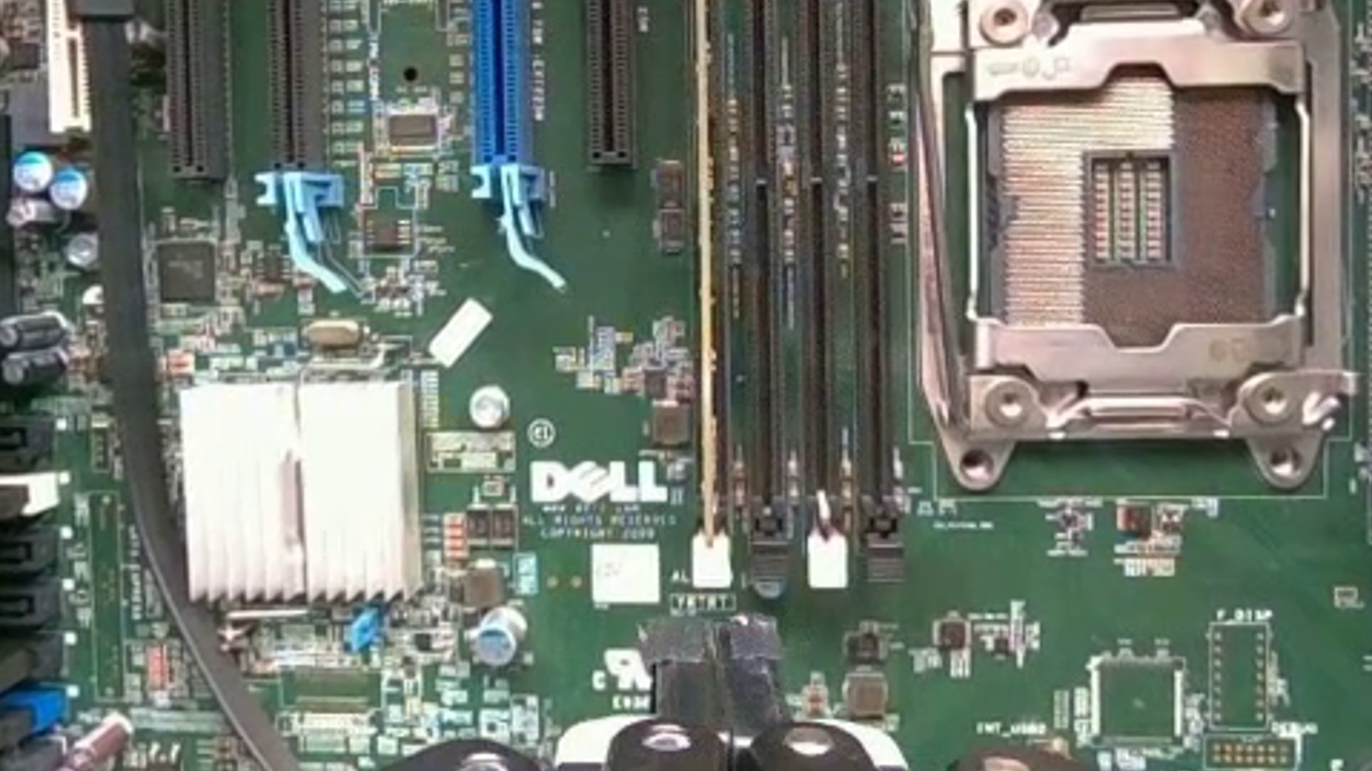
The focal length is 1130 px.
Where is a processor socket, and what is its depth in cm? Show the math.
Pixel: (1132, 136)
Edges: (917, 216), (1341, 204)
Size in pixels = sqrt((1341 - 917)^2 + (216 - 204)^2) = 424 px
True size ≈ 7.7 cm
Depth = focal length * true size / size in pixels = 1130 * 7.7 / 424 = 20.5 cm
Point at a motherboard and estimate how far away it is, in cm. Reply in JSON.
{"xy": [777, 136], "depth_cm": 21.4}
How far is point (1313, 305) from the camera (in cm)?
20.5
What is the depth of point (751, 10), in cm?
21.3
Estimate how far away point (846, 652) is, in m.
0.217
